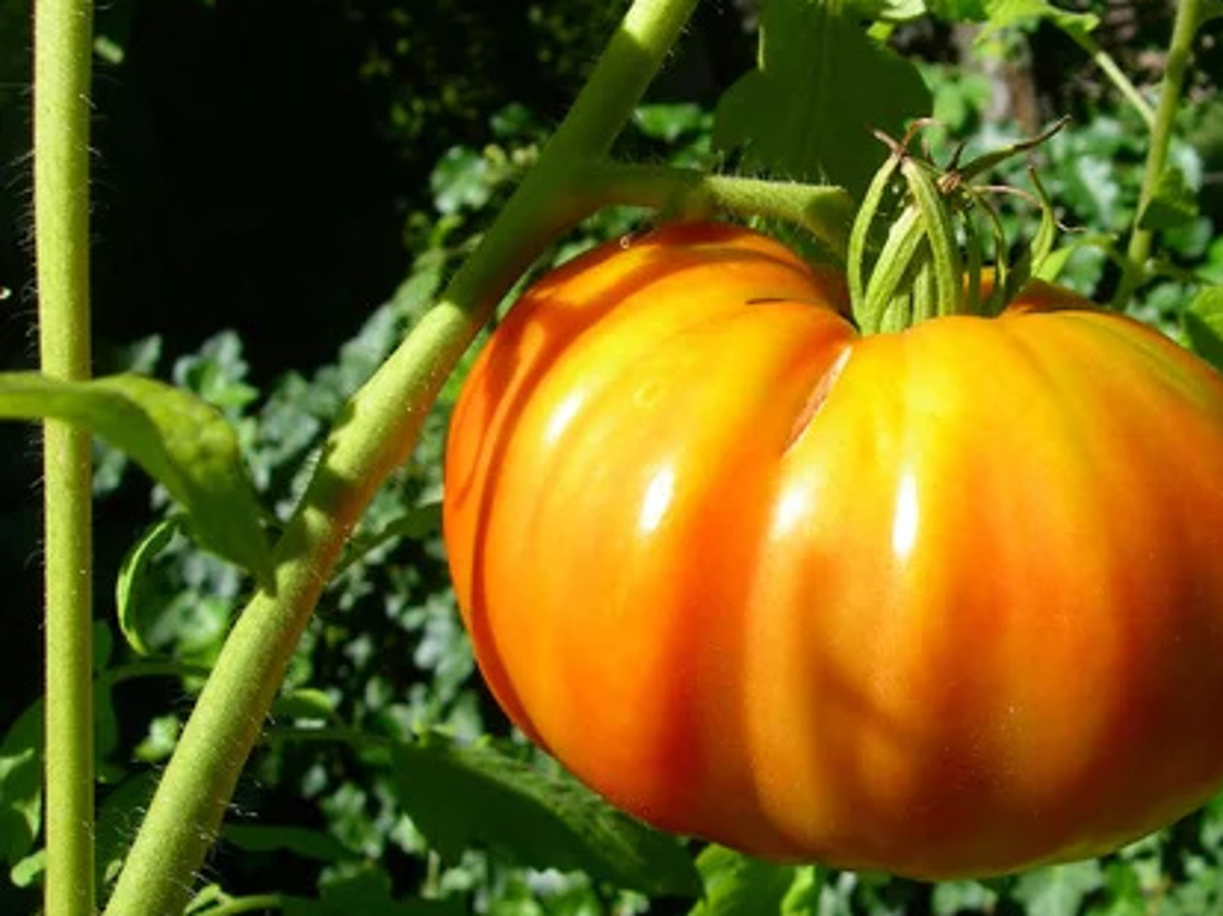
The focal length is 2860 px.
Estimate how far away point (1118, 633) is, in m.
0.321
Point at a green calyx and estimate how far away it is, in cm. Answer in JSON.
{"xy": [940, 237], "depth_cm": 34.0}
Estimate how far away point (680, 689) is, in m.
0.328
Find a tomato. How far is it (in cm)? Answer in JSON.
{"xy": [869, 562], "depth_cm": 32.0}
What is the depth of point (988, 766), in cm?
32.4
